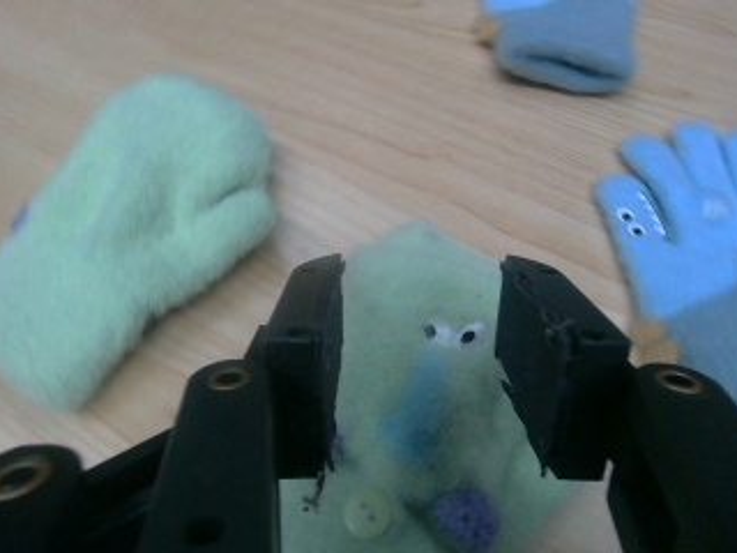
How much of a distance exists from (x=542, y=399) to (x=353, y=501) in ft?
0.165

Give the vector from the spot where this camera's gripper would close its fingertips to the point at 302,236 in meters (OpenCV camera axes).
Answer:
(-0.033, -0.021, 0.067)

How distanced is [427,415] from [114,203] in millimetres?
119

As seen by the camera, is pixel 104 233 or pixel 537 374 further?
pixel 104 233

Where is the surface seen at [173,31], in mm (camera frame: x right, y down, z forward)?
(-92, -116, 235)

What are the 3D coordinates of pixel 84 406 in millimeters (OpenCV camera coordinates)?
(-83, 38, 147)

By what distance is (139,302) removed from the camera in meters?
0.143

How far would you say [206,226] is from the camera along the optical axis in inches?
6.14

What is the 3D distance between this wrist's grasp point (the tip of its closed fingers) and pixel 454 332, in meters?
0.013

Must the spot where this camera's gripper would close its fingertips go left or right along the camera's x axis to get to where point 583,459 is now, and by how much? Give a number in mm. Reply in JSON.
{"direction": "right", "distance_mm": 21}

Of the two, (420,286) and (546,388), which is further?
(420,286)

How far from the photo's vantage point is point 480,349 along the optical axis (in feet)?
0.372

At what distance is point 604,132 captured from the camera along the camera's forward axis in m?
0.209

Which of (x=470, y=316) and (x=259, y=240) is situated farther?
(x=259, y=240)

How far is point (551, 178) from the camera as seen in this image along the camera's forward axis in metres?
0.195

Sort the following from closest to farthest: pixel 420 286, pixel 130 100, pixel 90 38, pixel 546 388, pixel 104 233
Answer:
pixel 546 388
pixel 420 286
pixel 104 233
pixel 130 100
pixel 90 38

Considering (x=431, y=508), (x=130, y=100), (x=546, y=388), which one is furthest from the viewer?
(x=130, y=100)

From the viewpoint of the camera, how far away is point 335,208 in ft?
0.609

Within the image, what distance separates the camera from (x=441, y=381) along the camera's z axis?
0.353ft

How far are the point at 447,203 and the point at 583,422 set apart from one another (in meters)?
0.128

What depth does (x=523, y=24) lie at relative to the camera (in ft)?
0.731

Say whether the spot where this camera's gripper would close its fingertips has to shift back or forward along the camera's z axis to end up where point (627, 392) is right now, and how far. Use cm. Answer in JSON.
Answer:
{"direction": "back", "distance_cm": 4.7}

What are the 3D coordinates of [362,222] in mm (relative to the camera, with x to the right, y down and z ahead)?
(-2, -20, 183)

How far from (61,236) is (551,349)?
5.87 inches

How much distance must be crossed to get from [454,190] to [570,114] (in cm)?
6.9

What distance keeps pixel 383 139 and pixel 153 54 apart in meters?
0.115

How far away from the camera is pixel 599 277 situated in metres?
0.173
